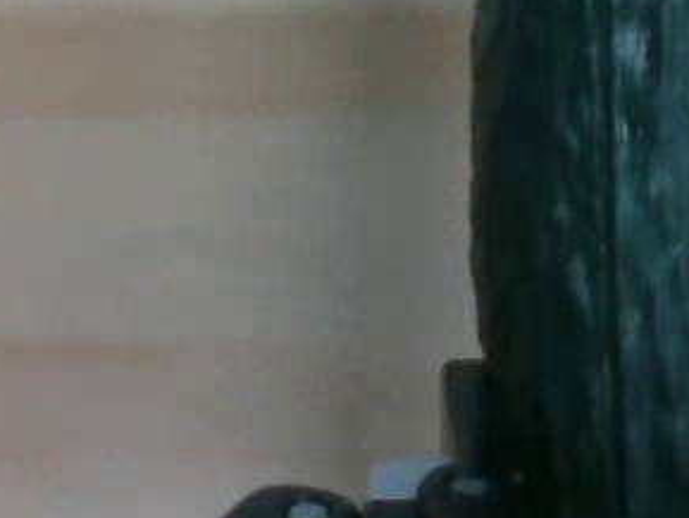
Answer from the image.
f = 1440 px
point [301, 371] camera distance = 11in.
camera-to-cucumber near [621, 158] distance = 6in.
nearest to cam (point [199, 156]|point [616, 368]) = Point [616, 368].
